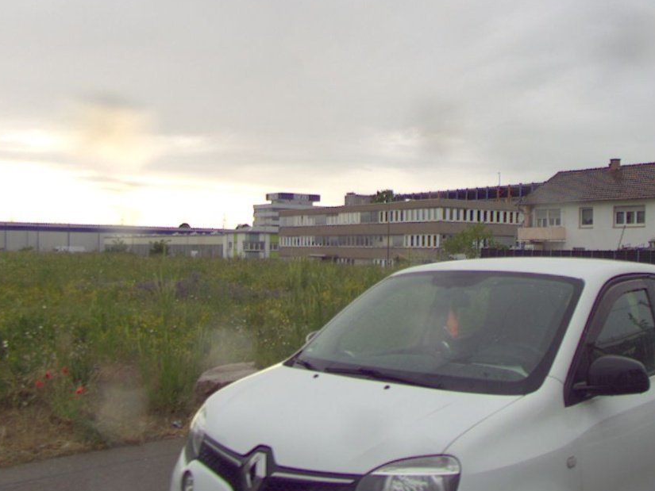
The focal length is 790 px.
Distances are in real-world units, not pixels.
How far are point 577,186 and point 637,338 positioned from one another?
58.5 m

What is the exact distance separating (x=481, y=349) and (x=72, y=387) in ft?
12.3

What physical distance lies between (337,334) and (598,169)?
60548mm

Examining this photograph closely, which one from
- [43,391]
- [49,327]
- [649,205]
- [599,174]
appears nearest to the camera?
[43,391]

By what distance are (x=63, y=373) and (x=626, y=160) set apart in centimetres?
5820

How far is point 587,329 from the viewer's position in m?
3.21

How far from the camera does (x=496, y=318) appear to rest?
453 cm

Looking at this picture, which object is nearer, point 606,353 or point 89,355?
point 606,353

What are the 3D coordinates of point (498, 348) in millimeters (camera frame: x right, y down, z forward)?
(984, 575, 4580)

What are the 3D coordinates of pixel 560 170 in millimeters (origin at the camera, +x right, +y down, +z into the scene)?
(18656, -5791, 64242)

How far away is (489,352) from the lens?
15.1ft

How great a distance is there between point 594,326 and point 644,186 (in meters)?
54.5

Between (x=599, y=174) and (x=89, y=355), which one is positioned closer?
(x=89, y=355)

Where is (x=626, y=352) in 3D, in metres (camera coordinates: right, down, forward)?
(1.50, 0.52, 4.00)

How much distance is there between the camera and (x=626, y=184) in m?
55.7

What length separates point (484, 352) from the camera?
15.1 feet

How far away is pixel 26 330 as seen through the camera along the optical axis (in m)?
9.00

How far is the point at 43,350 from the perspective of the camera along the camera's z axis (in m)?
7.71

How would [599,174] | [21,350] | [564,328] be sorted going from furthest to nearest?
[599,174] > [21,350] > [564,328]

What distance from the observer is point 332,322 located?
4058 mm

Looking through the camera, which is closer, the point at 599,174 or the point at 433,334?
the point at 433,334

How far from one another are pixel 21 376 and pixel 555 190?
2256 inches

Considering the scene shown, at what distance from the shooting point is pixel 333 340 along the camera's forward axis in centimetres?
402
